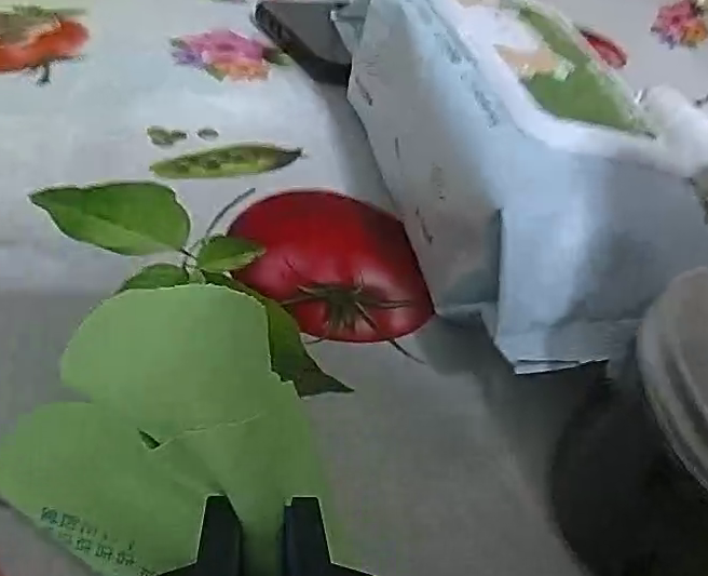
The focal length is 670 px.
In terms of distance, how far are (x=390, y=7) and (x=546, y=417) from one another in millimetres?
144

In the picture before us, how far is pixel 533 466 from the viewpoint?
17.2 cm

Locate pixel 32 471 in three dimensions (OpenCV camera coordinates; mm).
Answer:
(-68, 39, 126)

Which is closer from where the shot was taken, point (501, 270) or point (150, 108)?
point (501, 270)

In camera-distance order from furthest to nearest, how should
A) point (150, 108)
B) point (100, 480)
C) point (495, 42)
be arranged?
point (150, 108) → point (495, 42) → point (100, 480)

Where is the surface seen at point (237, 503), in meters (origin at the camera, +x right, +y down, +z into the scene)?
(-0.021, 0.040, 0.117)

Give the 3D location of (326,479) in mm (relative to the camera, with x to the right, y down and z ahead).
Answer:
(-6, 45, 152)

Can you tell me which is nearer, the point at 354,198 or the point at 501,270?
the point at 501,270

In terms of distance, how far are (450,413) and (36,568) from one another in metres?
0.112

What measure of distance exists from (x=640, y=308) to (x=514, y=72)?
0.076m

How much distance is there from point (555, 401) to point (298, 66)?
18.8 cm

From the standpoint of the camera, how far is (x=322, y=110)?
26.8cm

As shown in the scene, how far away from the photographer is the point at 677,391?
4.93 inches

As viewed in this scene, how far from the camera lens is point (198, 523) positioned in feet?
0.400

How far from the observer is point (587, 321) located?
6.49 inches

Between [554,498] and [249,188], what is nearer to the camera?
[554,498]

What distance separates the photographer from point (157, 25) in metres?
0.294

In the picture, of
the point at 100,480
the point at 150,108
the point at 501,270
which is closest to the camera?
the point at 100,480

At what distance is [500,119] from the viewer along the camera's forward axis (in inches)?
6.84

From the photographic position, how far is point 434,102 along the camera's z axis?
187mm

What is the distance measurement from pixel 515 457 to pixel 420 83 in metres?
0.111

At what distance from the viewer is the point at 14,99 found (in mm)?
226

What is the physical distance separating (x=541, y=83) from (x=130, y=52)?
179 mm
